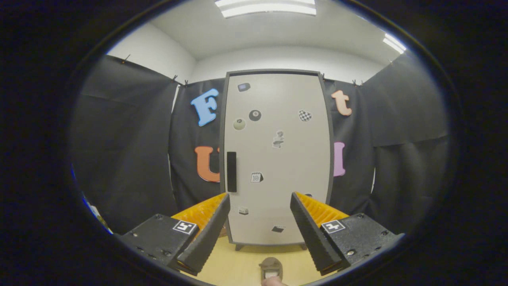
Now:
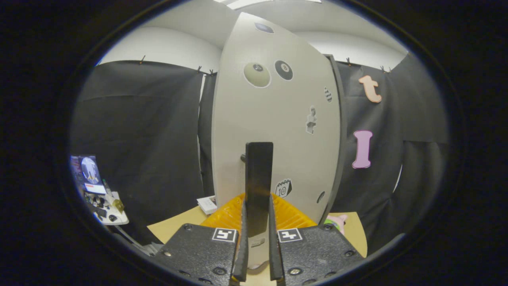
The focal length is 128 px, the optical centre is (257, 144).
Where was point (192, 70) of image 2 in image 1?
[167, 79]
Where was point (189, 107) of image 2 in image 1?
[162, 120]
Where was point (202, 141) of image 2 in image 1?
[172, 155]
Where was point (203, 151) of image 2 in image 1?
[173, 166]
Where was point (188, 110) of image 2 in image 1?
[160, 122]
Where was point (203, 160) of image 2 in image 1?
[173, 175]
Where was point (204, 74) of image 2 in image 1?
[178, 84]
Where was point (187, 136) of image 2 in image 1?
[158, 149]
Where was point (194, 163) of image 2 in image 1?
[165, 178]
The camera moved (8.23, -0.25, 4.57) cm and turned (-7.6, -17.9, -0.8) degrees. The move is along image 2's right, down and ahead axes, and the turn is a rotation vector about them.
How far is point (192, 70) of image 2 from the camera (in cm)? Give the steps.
Same point in image 1: (167, 79)
Lens distortion: too large to triangulate
Estimated depth ≈ 95.4 cm
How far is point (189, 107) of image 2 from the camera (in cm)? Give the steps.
Same point in image 1: (162, 120)
Lens distortion: too large to triangulate
Estimated depth ≈ 101.6 cm
